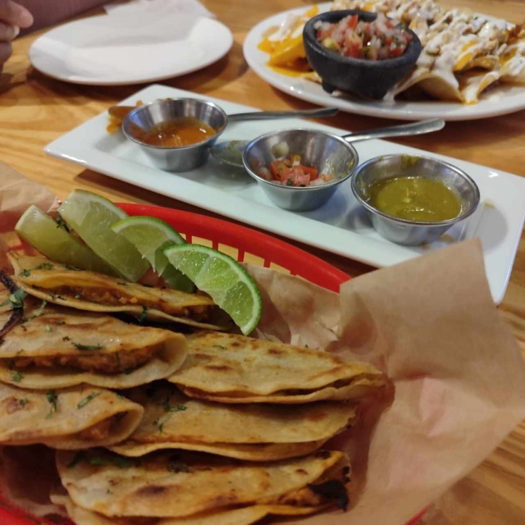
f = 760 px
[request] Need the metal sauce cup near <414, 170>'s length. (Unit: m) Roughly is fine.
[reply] 0.07 meters
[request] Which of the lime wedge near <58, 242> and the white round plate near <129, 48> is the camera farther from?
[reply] the white round plate
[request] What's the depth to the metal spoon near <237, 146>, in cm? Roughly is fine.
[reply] 47 centimeters
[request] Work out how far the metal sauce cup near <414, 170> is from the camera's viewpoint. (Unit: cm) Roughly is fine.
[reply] 44 centimeters
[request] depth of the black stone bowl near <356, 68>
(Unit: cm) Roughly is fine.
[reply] 50 centimeters
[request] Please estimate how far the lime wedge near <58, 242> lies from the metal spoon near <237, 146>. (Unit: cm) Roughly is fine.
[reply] 16 centimeters
